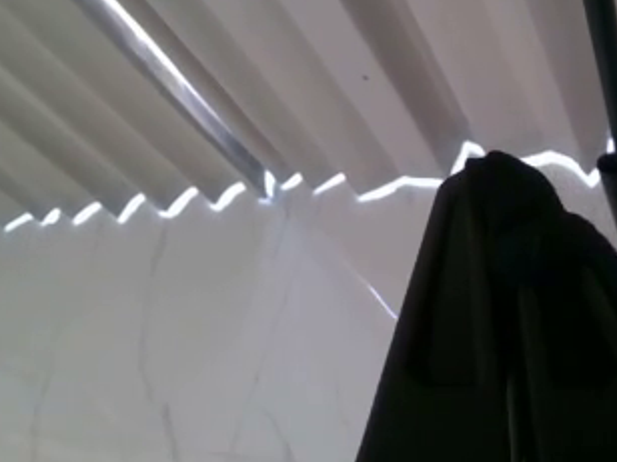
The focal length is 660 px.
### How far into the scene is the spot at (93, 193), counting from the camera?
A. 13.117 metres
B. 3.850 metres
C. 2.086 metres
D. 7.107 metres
C

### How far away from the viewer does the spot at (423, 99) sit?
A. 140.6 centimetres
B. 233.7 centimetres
A

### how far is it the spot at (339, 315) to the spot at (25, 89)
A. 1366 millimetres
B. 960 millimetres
B

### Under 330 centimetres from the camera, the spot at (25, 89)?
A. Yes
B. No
A

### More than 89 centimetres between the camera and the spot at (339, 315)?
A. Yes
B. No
A

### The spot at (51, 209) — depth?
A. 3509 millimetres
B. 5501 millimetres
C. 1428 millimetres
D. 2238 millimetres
D

